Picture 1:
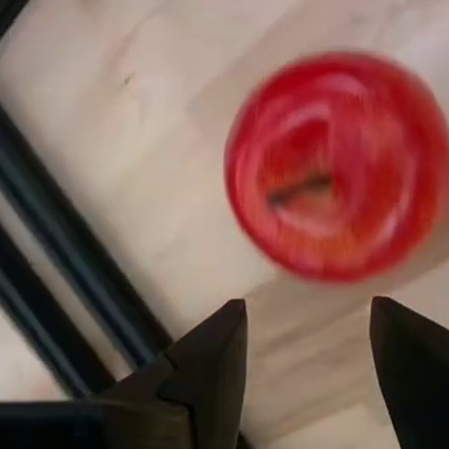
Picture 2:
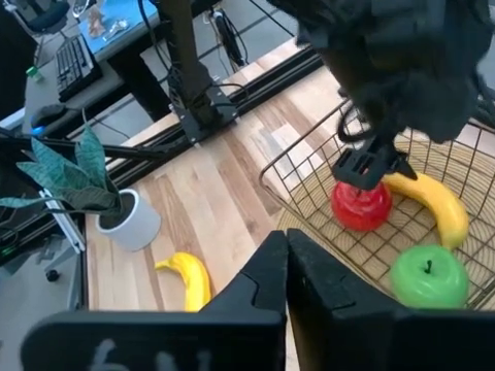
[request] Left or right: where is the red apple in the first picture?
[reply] right
